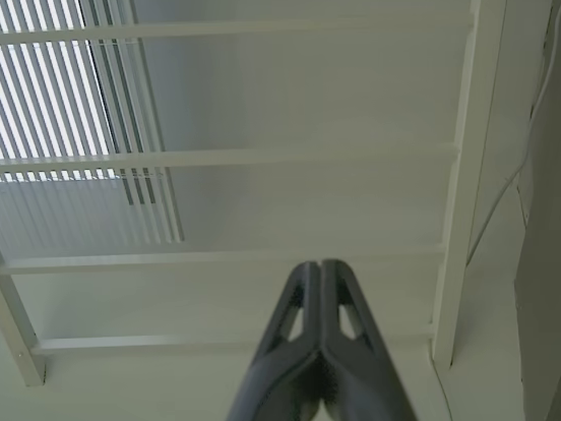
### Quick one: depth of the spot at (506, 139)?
roughly 0.991 meters

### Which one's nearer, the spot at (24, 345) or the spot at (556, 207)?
the spot at (556, 207)

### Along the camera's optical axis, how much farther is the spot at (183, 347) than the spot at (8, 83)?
roughly 0.197 meters

